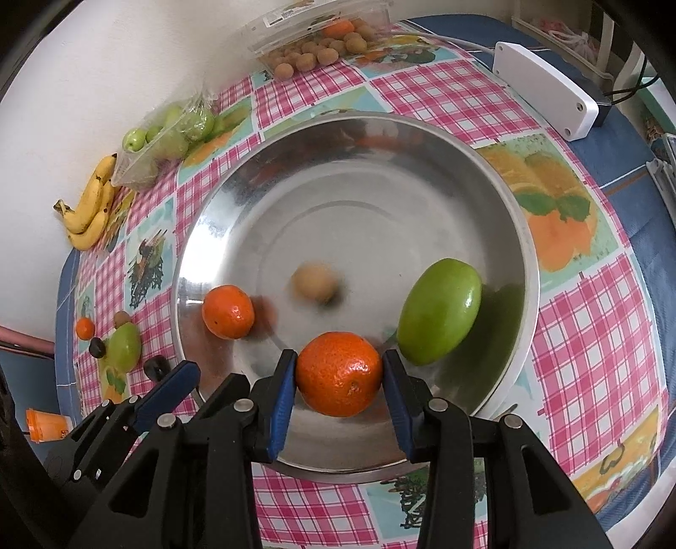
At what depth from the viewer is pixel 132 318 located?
0.792 ft

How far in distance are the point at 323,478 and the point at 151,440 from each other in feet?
0.298

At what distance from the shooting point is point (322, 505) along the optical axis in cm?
13.4

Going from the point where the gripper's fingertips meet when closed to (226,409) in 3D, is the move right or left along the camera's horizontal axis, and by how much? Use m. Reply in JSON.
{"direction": "left", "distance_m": 0.038}

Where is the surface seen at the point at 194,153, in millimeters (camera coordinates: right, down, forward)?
(-184, -177, 265)

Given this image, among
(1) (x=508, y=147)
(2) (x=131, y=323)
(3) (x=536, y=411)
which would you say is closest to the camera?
(3) (x=536, y=411)

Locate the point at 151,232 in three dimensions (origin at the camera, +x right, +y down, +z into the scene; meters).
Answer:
(-0.232, -0.072, 0.259)

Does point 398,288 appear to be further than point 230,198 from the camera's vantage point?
No

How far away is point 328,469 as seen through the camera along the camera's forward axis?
0.113 metres

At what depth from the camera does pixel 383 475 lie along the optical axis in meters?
0.102

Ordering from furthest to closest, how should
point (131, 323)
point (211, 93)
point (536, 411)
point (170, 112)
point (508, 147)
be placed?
point (170, 112) > point (211, 93) > point (131, 323) > point (508, 147) > point (536, 411)

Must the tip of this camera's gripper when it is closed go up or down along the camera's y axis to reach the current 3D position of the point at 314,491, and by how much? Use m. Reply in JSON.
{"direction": "down", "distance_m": 0.102}

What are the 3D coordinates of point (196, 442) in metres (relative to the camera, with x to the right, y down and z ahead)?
(-0.044, 0.048, 0.062)

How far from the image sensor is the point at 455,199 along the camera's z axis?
0.146m

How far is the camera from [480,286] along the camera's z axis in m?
0.113

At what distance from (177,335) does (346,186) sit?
16.7 cm

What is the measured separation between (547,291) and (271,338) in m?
0.188

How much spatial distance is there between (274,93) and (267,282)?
0.257 metres

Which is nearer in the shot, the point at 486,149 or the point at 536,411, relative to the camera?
the point at 536,411

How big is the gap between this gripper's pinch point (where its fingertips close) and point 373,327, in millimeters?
36

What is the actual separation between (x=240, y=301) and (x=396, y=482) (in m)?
0.155

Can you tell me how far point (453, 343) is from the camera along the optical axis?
0.114 metres

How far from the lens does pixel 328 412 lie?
109 mm

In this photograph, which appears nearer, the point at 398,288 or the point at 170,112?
the point at 398,288

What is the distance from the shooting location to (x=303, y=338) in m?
0.168

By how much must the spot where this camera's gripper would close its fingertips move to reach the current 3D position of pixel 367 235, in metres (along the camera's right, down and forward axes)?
(0.020, -0.073, 0.040)

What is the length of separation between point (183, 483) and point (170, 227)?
274 millimetres
